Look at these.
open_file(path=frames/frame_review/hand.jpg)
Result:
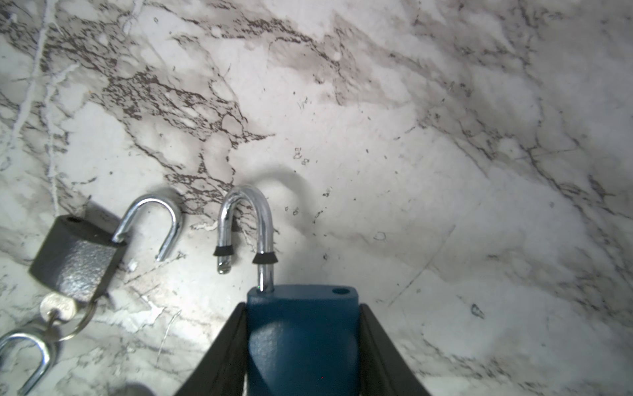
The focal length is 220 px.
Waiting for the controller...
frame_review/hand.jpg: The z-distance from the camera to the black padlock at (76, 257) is 10.0 cm.
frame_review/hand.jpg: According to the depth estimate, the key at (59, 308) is 11.0 cm from the camera.
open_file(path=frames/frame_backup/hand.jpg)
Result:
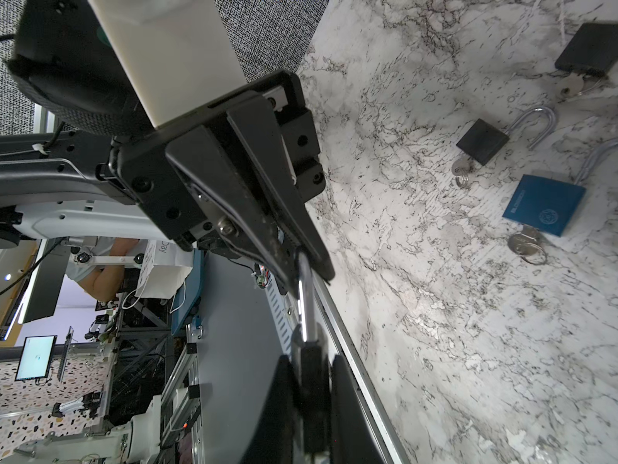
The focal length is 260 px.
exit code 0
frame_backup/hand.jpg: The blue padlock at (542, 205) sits 18.2 cm from the camera.
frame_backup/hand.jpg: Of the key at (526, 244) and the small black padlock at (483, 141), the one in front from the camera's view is the key.
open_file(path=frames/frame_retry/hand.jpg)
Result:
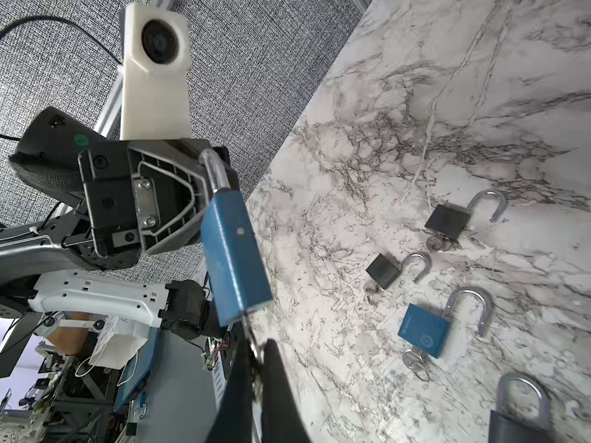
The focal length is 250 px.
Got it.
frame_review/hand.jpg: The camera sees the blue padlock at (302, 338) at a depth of 8.3 cm.
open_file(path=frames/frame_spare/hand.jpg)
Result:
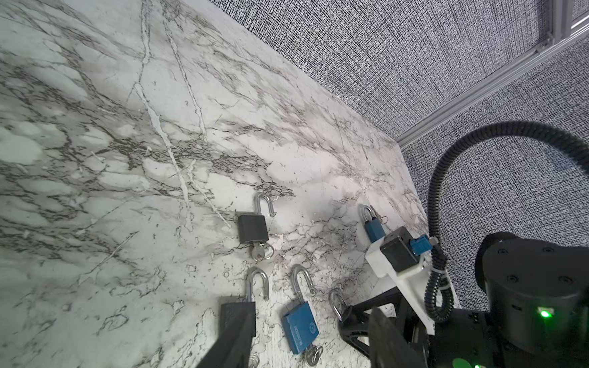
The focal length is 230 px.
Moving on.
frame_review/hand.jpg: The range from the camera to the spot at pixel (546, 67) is 12.7 cm.
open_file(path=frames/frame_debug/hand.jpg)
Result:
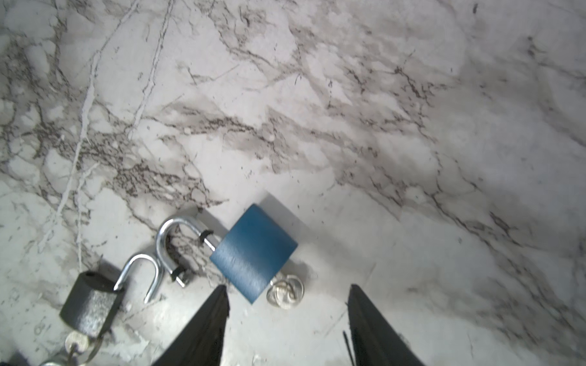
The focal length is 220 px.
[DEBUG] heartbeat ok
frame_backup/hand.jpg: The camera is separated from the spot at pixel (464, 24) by 26.5 cm.
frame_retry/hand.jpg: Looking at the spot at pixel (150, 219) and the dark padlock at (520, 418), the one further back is the dark padlock at (520, 418).
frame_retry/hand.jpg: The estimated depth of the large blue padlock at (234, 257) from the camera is 8.5 cm.
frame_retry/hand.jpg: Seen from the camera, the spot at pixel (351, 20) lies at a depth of 68.5 cm.
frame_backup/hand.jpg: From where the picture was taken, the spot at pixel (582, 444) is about 16.1 cm away.
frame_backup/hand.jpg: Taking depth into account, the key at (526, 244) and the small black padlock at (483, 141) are 9.1 cm apart.
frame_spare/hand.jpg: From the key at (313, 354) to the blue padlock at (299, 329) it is 3.7 cm.
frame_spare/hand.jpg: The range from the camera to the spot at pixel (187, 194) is 23.2 cm.
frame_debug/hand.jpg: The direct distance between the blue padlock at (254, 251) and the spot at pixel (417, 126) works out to 13.5 cm.
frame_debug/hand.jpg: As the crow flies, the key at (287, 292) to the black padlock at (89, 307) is 13.1 cm.
